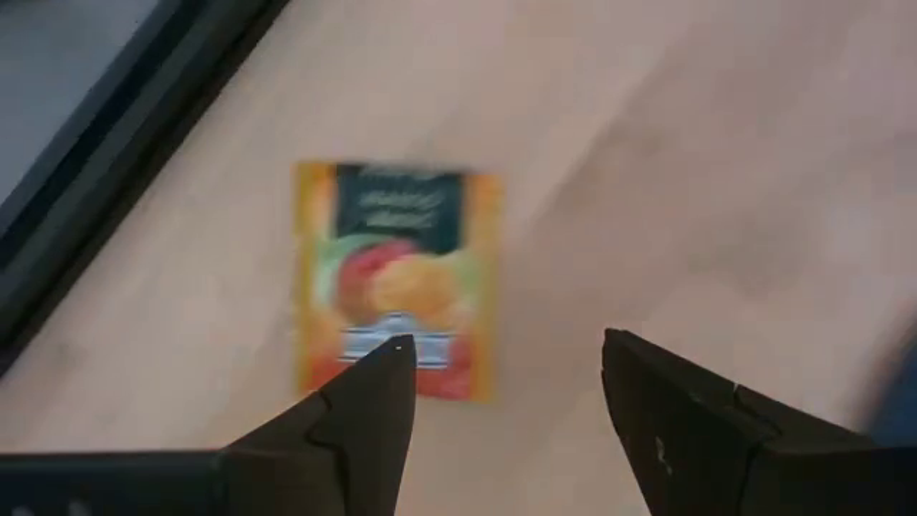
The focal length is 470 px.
the orange sachet at (397, 273) less than 4.1 inches from the end effector fingertips
Yes
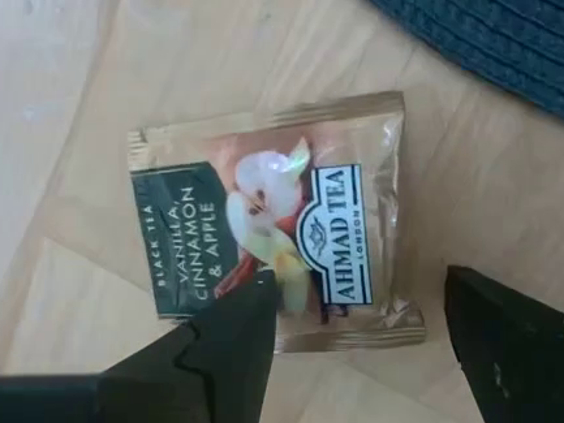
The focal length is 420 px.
the beige-and-dark-green tea sachet at (270, 232) less than 0.5 inches from the end effector fingertips
No
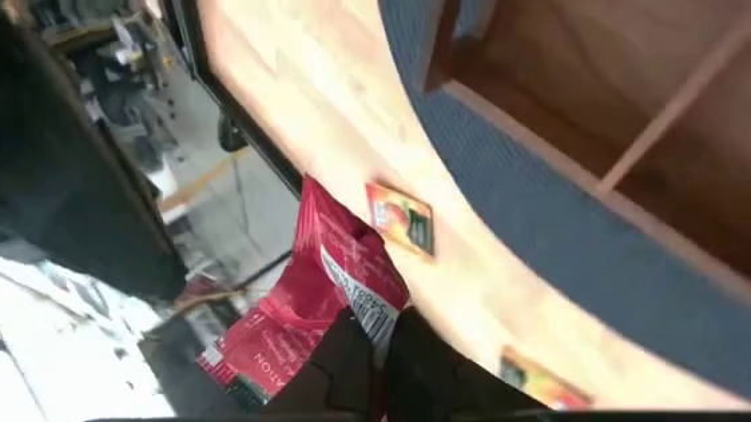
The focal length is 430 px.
the red sachet at (326, 295) less than 1.4 inches from the end effector fingertips
Yes
